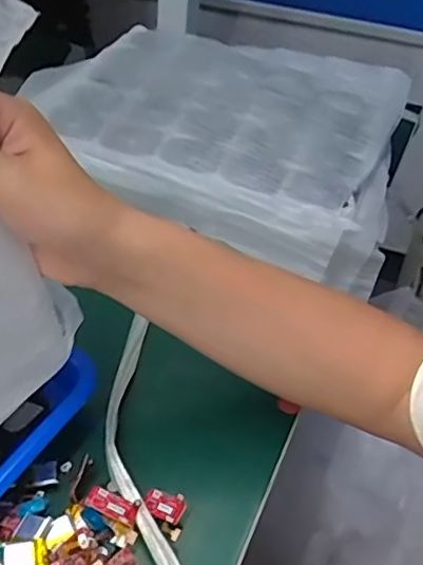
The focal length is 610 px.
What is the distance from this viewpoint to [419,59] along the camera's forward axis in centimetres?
102.6

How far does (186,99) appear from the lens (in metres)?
0.544

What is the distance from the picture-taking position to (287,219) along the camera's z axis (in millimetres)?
461

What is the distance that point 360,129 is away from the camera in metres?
0.537

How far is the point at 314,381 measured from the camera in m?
0.361

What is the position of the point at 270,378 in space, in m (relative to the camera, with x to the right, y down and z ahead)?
(0.035, 0.057, 0.361)

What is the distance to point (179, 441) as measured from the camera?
0.415 meters

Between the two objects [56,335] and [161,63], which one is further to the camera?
[161,63]

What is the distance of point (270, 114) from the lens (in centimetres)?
53.9

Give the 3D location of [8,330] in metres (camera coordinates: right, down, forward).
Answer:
(-0.106, 0.025, 0.312)

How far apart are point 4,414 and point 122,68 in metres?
0.379

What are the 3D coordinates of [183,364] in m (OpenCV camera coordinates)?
(-0.019, 0.055, 0.409)

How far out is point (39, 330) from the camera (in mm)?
326

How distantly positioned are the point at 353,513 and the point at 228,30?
0.897 m

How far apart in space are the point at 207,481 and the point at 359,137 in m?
0.310

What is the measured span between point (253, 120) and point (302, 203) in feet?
0.344

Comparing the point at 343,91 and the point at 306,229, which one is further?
the point at 343,91

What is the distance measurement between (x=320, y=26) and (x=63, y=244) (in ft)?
2.980

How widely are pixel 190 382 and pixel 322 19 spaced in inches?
32.81

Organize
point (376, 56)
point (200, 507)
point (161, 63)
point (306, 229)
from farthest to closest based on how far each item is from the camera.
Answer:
point (376, 56)
point (161, 63)
point (306, 229)
point (200, 507)

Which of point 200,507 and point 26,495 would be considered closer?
point 26,495

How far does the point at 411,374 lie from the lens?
36.8cm

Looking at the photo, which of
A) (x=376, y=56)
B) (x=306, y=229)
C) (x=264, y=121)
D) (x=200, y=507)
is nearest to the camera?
(x=200, y=507)
